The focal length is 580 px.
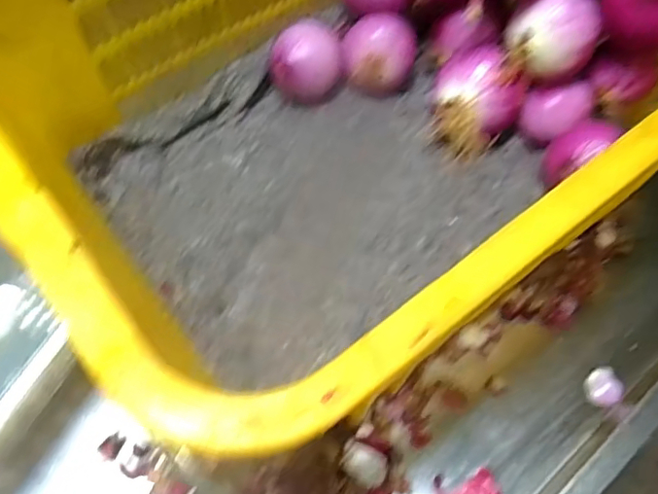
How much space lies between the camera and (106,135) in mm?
568

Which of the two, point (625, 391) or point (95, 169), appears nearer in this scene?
point (625, 391)

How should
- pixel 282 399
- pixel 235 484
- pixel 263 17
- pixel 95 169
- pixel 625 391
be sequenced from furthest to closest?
pixel 263 17
pixel 95 169
pixel 625 391
pixel 235 484
pixel 282 399

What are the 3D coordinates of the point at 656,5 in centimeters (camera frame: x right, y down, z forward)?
(28.8, -21.3, 51.5)

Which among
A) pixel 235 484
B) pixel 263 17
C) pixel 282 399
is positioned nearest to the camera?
pixel 282 399

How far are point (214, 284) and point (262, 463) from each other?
169 millimetres

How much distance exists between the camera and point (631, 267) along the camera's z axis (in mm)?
587

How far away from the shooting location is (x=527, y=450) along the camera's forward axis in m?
0.492

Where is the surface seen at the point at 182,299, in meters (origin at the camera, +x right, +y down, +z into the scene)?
(-0.136, 0.048, 0.528)

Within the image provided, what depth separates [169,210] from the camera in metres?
0.580

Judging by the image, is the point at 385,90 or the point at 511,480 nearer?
the point at 511,480

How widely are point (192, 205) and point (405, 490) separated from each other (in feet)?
1.098

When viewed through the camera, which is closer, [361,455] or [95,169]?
[361,455]

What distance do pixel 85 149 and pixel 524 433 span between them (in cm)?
48.7

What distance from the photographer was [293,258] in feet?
1.825

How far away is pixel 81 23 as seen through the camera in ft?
1.636

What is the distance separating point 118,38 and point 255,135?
0.166 metres

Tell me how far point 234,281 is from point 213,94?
0.219 meters

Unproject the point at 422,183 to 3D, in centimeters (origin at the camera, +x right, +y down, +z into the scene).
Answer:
(9.8, -6.7, 61.0)

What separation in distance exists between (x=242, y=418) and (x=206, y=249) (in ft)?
1.198

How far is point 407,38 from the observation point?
2.051 ft

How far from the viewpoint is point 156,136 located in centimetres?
60.1

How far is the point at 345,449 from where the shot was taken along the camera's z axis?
0.483m
